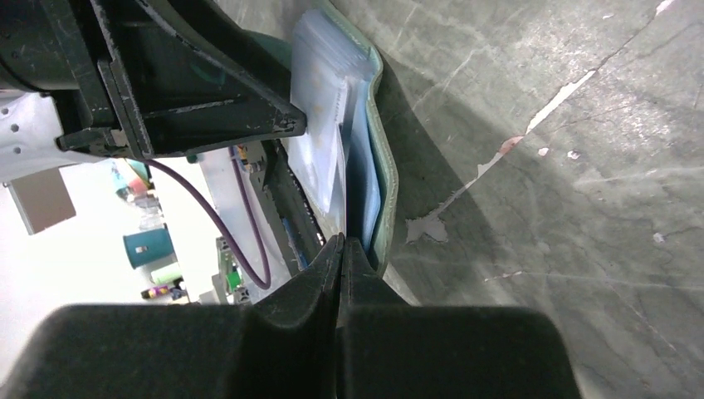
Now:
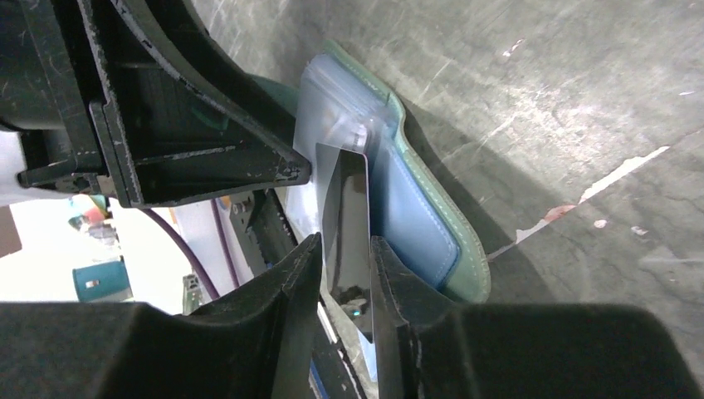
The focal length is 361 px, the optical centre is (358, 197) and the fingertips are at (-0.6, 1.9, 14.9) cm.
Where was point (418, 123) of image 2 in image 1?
[393, 70]
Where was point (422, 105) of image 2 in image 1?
[397, 51]
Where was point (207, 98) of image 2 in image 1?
[203, 54]
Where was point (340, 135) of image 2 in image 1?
[327, 91]
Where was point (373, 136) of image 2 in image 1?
[353, 90]
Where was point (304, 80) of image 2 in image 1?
[295, 36]
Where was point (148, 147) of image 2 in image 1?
[153, 102]
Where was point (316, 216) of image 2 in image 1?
[312, 166]
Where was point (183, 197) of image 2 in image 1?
[188, 148]
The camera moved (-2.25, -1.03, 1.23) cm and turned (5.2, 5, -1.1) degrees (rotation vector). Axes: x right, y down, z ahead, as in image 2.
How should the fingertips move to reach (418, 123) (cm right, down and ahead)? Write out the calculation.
In image 1: (393, 70)
Lens distortion: small
With the camera's turn undone = (393, 70) rotated by (-5.2, -5, 1.1) degrees = (363, 107)
Disparity in x = 363 - 418 = -55 px
Pixels from centre = 363 - 358 = 5 px
Depth = (focal length * move right - pixels from centre * move ahead) / disparity = (361 * (-2.25) - 5 * 1.23) / (-55) = (-812.25 - 6.15) / (-55) = -818.4 / (-55) = 14.9 cm
Right of the camera = (x - centre x) * depth / focal length = (418 - 358) * 14.9 / 361 = 2.5 cm
Down from the camera = (y - centre y) * depth / focal length = (123 - 197) * 14.9 / 361 = -3.1 cm
From the fingertips = (right, down, depth) - fingertips = (2.5, -3.1, 14.9) - (-0.6, 1.9, 14.9) = (3.1, -5.0, 0.0) cm
Would closing now pinch that exact spot? no
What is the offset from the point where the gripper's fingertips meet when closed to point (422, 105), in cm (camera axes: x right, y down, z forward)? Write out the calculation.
In image 1: (397, 51)
Lens distortion: small
With the camera's turn undone = (397, 51) rotated by (-5.2, -5, 1.1) degrees = (367, 89)
Disparity in x = 367 - 422 = -55 px
Pixels from centre = 367 - 358 = 9 px
Depth = (focal length * move right - pixels from centre * move ahead) / disparity = (361 * (-2.25) - 9 * 1.23) / (-55) = (-812.25 - 11.07) / (-55) = -823.32 / (-55) = 15.0 cm
Right of the camera = (x - centre x) * depth / focal length = (422 - 358) * 15.0 / 361 = 2.7 cm
Down from the camera = (y - centre y) * depth / focal length = (105 - 197) * 15.0 / 361 = -3.8 cm
From the fingertips = (right, down, depth) - fingertips = (2.7, -3.8, 15.0) - (-0.6, 1.9, 14.9) = (3.3, -5.7, 0.1) cm
Would closing now pinch that exact spot? no
